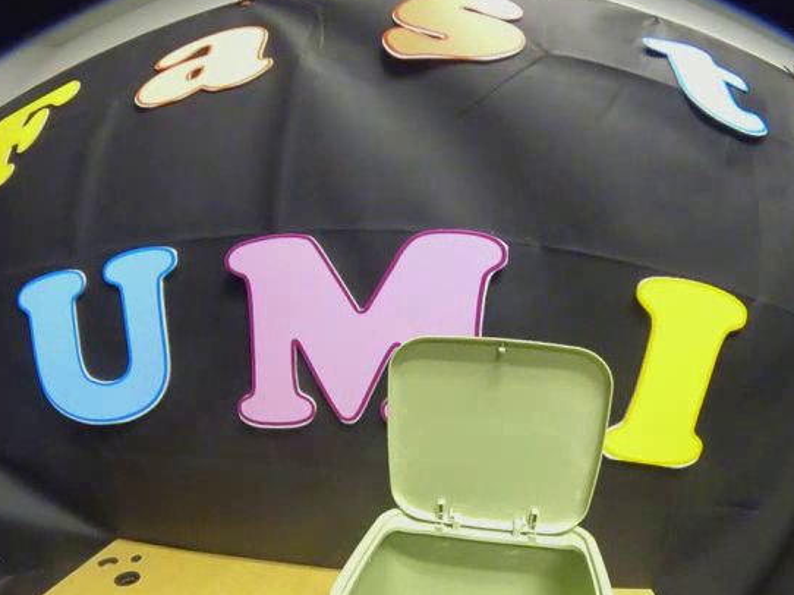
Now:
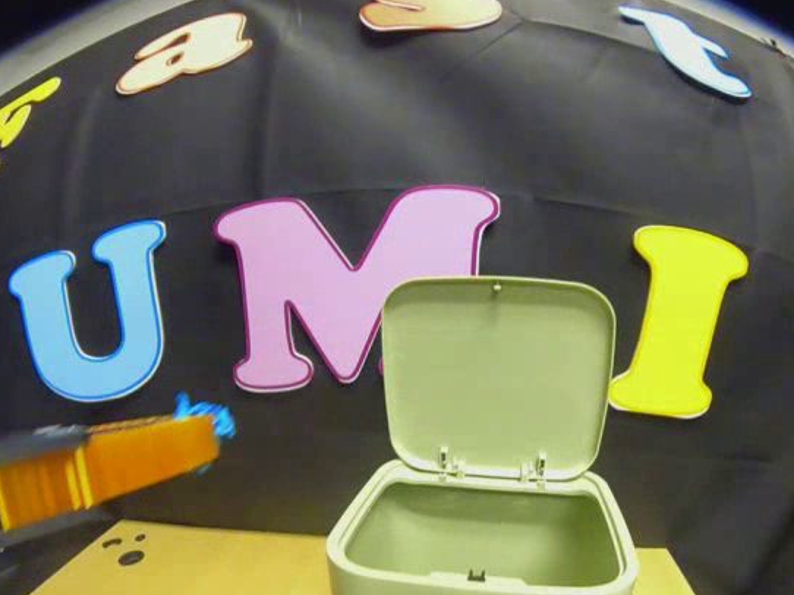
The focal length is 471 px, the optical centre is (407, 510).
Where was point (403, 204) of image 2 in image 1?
[413, 247]
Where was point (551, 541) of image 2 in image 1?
[539, 589]
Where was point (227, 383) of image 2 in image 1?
[231, 416]
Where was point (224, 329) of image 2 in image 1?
[231, 362]
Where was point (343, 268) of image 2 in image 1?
[351, 310]
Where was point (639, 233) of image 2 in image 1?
[642, 285]
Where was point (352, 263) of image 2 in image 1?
[360, 305]
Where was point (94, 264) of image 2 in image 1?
[104, 286]
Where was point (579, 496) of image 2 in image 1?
[567, 550]
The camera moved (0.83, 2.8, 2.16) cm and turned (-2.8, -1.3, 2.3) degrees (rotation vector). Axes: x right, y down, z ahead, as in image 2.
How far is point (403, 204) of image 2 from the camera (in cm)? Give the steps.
Match in image 1: (413, 247)
Lens distortion: too large to triangulate
Depth ≈ 43.0 cm
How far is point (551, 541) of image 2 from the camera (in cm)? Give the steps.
Match in image 1: (539, 589)
Lens distortion: too large to triangulate
Depth ≈ 44.2 cm
